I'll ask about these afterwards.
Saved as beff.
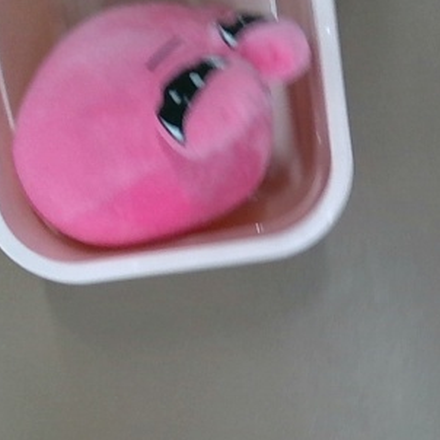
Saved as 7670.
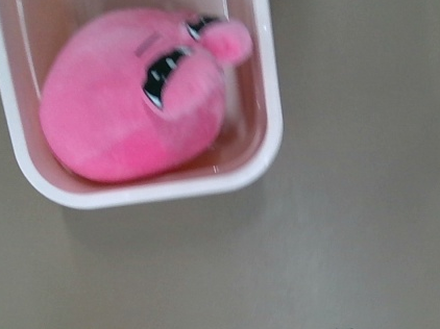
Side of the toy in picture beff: left.
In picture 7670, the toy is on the left.
